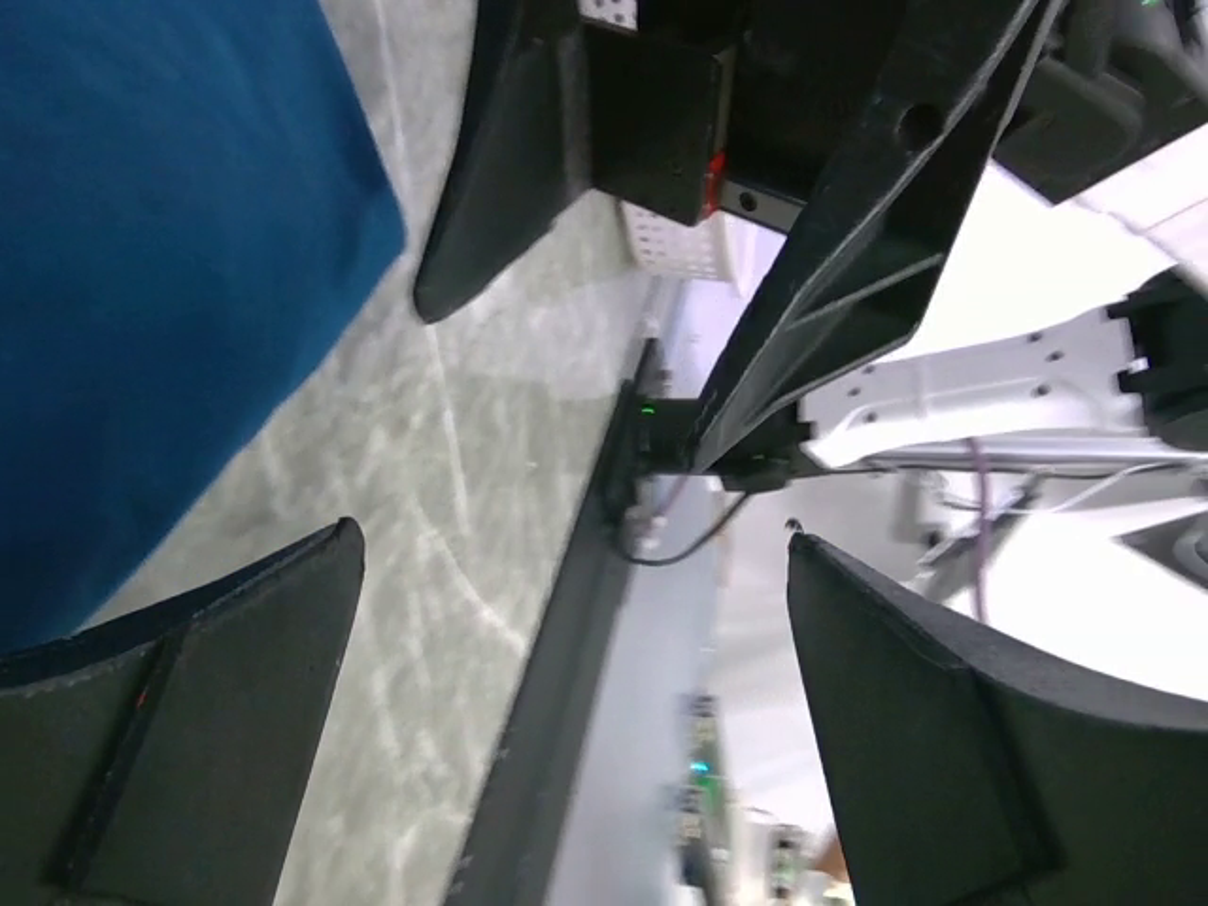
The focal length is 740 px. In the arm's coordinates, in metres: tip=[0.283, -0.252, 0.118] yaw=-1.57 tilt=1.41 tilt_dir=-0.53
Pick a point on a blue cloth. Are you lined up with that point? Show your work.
Blue cloth: at (202, 221)
Where the gripper would land if it went straight down: (165, 542)
Offset right in the picture ~ -0.007 m (measured in the arm's xy plane; from this camera angle, the point appears right of the landing spot)
Offset up in the picture ~ 0.081 m
Picture right, in the arm's axes = (cos(yaw), sin(yaw)) = (cos(-1.57), sin(-1.57)) = (0.001, -1.000)
Picture up, in the arm's axes = (-sin(yaw), cos(yaw)) = (1.000, 0.001)
Move = offset right * picture right + offset up * picture up = -0.007 * (0.001, -1.000) + 0.081 * (1.000, 0.001) = (0.081, 0.007) m
Target = tip + move = (0.283, -0.252) + (0.081, 0.007) = (0.364, -0.245) m
Length of the move = sqrt(0.081**2 + 0.007**2) = 0.081 m
Lined up (within 0.02 m)? 0.081 >= 0.02, so no
